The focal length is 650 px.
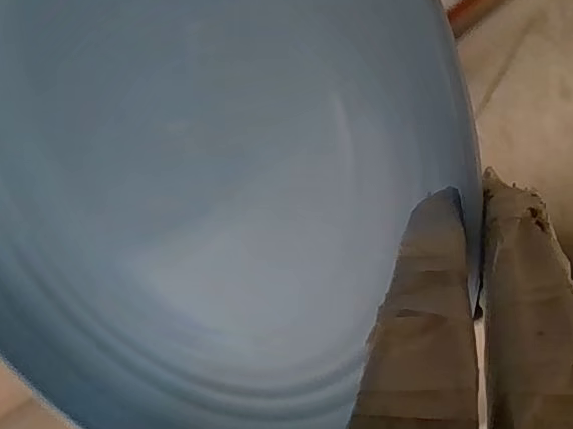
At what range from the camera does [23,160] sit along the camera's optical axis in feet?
0.65

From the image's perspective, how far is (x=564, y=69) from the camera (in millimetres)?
589

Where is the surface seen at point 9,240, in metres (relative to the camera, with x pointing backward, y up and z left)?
(-0.202, -0.008, 0.076)

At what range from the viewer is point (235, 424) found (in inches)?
7.24

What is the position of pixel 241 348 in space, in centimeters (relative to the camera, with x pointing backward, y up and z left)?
(-18.9, -3.8, 1.2)

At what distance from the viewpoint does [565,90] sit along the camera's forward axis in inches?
23.42

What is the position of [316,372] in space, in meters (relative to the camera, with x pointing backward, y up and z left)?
(-0.176, -0.043, -0.008)

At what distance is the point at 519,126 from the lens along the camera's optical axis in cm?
63.5

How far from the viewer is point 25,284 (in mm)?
203

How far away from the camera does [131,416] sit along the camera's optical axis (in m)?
0.20

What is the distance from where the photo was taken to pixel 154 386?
197 millimetres

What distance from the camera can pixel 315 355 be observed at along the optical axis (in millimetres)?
177
